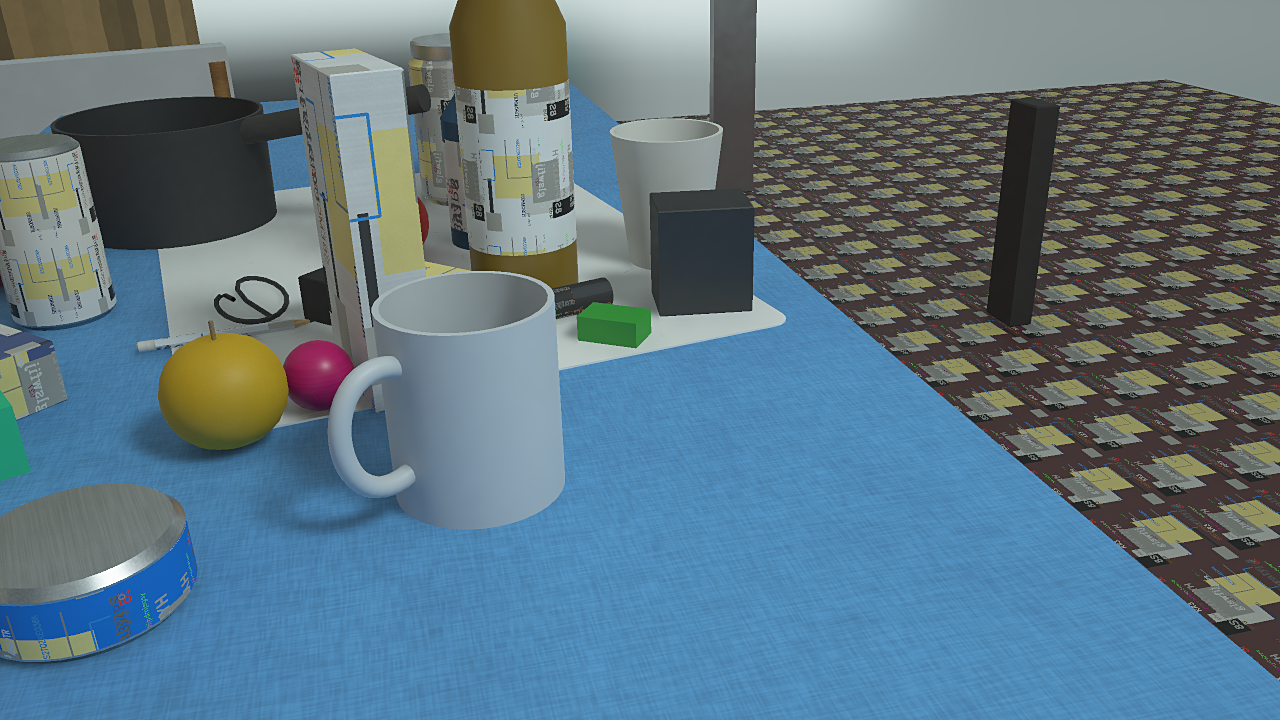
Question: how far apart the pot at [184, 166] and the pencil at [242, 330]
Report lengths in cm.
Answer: 24.0 centimetres

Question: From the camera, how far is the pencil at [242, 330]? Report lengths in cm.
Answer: 70.9 centimetres

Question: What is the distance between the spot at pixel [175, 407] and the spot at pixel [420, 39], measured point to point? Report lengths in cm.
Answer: 52.4 centimetres

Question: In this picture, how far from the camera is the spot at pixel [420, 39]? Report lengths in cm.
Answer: 96.1 centimetres

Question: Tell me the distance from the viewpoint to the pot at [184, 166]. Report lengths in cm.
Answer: 87.4 centimetres

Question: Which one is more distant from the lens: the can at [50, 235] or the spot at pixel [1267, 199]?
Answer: the spot at pixel [1267, 199]

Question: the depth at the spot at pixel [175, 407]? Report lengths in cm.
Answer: 53.9 centimetres

